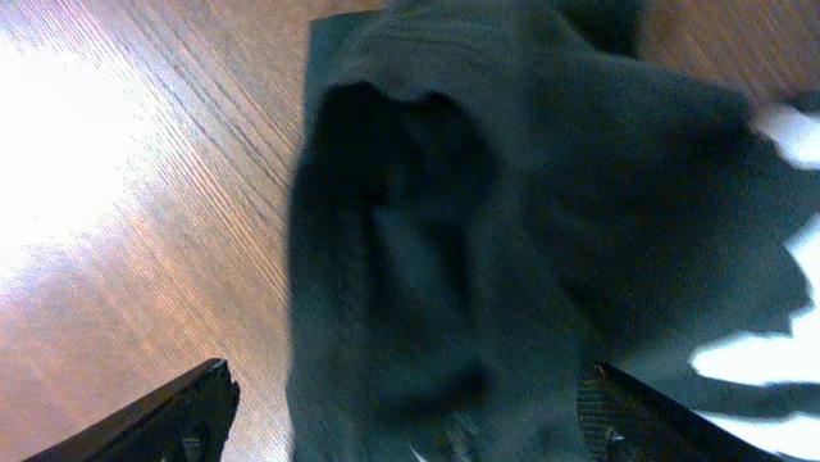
Prompt: how far forward must the claw go to be level with the plain black garment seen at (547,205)
A) 14 inches B) 7 inches C) 26 inches D) 4 inches
Response: D) 4 inches

Prompt: Align with the plain black garment: left or right?
A) left B) right
Response: B) right

